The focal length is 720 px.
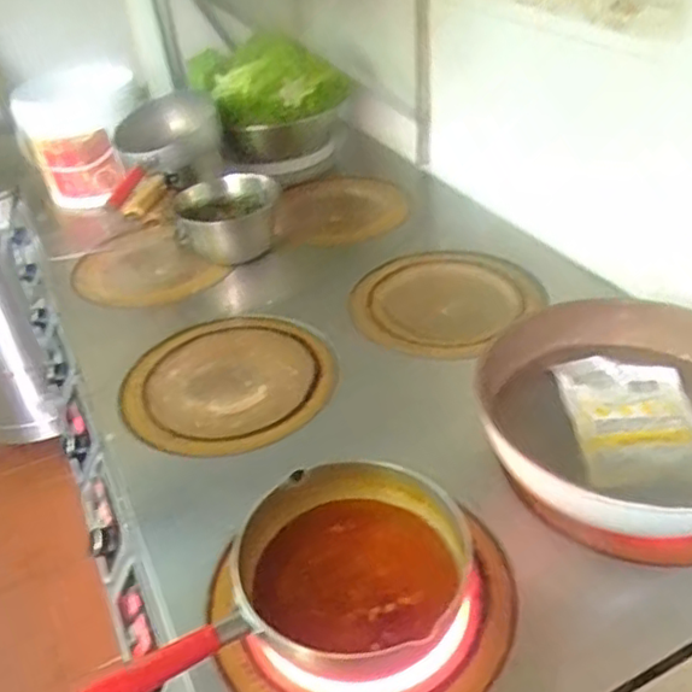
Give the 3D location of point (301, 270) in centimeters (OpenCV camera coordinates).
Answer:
(-7.2, -12.4, 118.1)

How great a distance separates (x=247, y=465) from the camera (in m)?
0.89

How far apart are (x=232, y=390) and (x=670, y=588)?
55.6 centimetres

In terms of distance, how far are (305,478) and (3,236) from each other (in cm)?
123.7

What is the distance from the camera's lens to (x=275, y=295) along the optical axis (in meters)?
1.17

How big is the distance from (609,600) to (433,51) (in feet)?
3.42

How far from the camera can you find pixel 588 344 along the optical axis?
90.3 centimetres

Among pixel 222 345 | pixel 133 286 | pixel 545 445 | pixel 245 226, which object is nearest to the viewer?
pixel 545 445

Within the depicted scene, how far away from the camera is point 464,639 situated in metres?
0.64

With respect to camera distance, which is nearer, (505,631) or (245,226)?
(505,631)

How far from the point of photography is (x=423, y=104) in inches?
58.43

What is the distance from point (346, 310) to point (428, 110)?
0.56m

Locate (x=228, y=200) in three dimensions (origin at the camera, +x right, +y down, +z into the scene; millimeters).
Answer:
(-211, -261, 1288)

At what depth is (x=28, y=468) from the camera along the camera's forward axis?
79.78 inches

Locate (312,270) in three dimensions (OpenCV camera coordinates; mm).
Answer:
(-55, -123, 1181)

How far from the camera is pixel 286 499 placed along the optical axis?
70.6 centimetres

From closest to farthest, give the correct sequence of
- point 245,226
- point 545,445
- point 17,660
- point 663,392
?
point 663,392, point 545,445, point 245,226, point 17,660

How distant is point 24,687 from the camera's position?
157.3cm

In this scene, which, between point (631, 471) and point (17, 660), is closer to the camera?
point (631, 471)

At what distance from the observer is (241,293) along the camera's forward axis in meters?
1.21

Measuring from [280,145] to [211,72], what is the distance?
0.22 m

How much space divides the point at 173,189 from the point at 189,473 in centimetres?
66.5
